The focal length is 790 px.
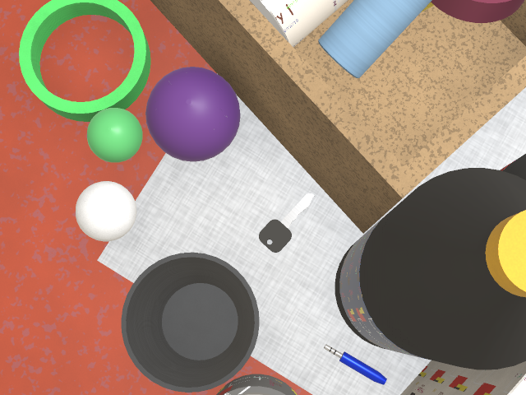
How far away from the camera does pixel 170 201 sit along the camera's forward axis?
1.922 ft

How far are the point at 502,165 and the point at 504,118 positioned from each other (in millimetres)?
36

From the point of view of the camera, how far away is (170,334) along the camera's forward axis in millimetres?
567

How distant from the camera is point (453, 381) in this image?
470 mm

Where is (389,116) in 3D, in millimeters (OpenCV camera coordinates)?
(94, -60, 592)

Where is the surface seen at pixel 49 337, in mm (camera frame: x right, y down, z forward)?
(-154, 101, 573)

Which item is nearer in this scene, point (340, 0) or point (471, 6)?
point (471, 6)

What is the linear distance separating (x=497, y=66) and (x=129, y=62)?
0.914 ft

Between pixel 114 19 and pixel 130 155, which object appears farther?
pixel 114 19

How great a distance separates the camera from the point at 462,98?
594 millimetres

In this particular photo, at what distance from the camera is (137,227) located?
58.3 centimetres

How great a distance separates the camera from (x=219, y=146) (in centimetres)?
54.9

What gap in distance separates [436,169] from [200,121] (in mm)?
183

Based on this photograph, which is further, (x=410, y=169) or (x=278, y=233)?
(x=278, y=233)

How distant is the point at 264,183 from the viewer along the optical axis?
588mm

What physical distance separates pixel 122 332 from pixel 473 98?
30.8cm

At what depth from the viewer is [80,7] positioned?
595mm
